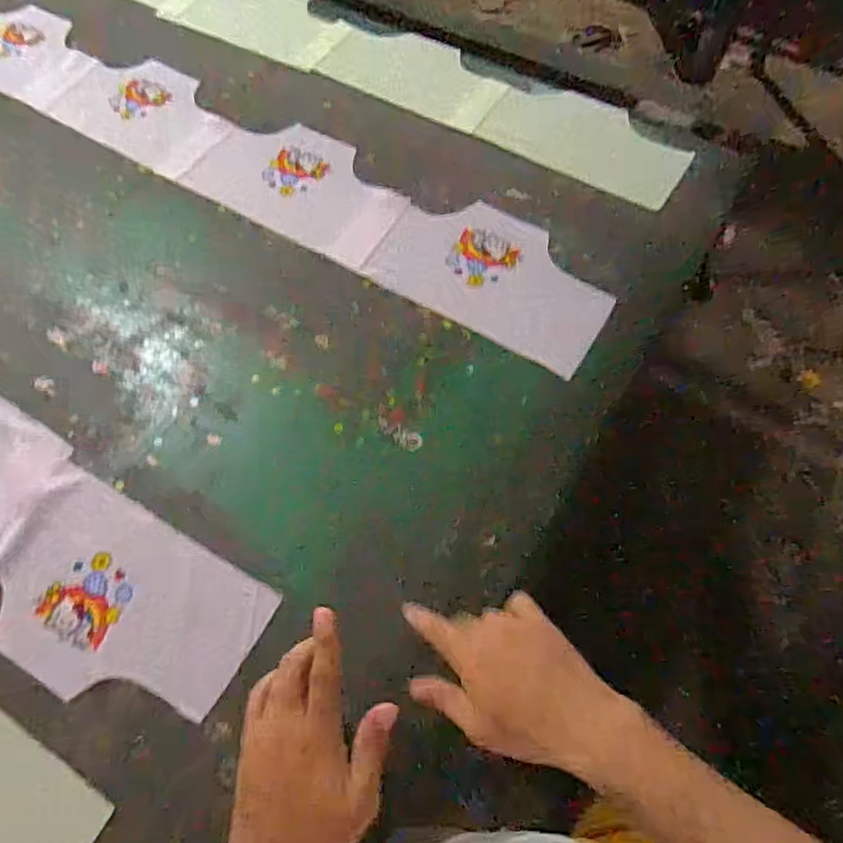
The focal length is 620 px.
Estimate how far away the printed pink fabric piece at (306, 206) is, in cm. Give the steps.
Endpoints: (217, 142), (391, 229)
Actual span ≈ 25.3 cm
Apparent span = √((391 - 217)² + (229 - 142)²) = 195 px
Depth = focal length × actual span / apparent span = 620 × 25.3 / 195 = 80.4 cm
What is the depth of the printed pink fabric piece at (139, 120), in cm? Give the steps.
Endpoints: (82, 77), (213, 146)
Actual span ≈ 21.0 cm
Apparent span = √((213 - 82)² + (146 - 77)²) = 148 px
Depth = focal length × actual span / apparent span = 620 × 21.0 / 148 = 88.0 cm
